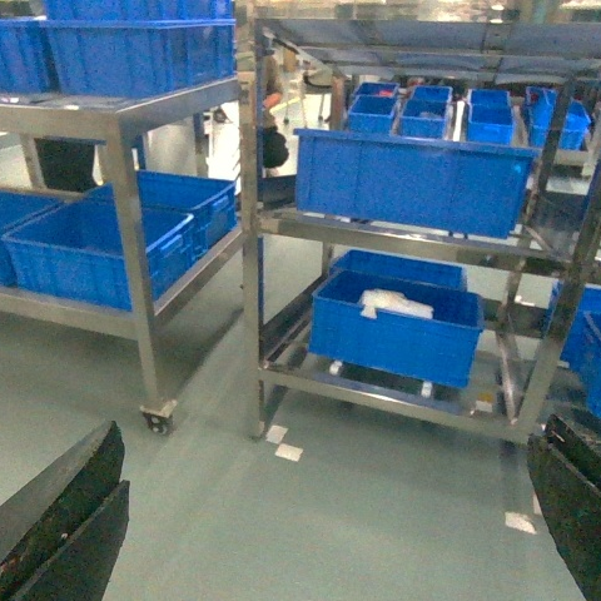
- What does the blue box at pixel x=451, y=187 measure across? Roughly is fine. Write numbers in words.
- seventeen centimetres
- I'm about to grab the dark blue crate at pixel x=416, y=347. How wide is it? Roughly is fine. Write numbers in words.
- forty-one centimetres
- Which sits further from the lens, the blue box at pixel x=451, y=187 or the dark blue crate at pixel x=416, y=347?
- the dark blue crate
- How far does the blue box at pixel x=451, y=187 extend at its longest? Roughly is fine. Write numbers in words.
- forty-six centimetres
